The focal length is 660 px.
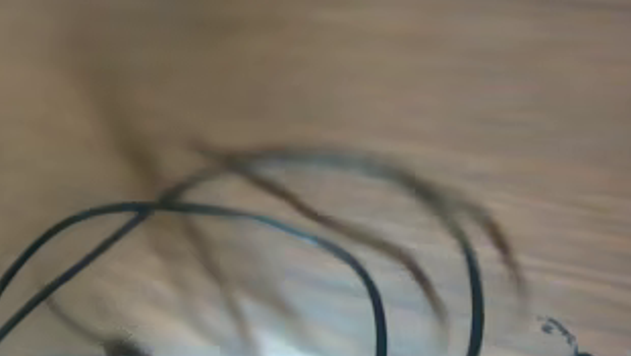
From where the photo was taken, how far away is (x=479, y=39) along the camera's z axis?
31.3cm

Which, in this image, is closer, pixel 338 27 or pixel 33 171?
pixel 338 27

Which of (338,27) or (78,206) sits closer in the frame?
(338,27)

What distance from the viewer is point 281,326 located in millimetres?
337

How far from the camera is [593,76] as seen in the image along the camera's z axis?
0.298 metres

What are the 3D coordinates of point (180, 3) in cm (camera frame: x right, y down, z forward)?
(-7.6, -9.8, 36.3)

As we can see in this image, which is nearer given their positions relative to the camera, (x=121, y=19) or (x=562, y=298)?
(x=562, y=298)

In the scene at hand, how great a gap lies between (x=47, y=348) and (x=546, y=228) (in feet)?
0.937

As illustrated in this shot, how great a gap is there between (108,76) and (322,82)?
131 millimetres

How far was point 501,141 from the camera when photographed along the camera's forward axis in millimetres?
308

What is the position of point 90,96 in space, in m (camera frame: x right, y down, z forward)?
(-0.134, -0.049, 0.379)

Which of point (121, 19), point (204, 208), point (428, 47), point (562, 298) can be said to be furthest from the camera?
point (121, 19)

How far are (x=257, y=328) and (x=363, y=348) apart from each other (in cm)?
5.6

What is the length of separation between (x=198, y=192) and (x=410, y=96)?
0.397ft

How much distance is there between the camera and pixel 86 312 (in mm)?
375

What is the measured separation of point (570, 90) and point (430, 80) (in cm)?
5.8

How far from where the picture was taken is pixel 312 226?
334 millimetres

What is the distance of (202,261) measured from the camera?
352mm

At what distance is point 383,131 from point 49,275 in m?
0.218

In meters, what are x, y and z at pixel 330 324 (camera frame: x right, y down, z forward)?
(0.006, 0.072, 0.328)

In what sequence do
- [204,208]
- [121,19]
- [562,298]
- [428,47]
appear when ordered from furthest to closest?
[121,19] > [204,208] > [428,47] > [562,298]

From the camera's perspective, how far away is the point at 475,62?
1.027 feet

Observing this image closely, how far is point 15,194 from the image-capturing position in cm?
39.5
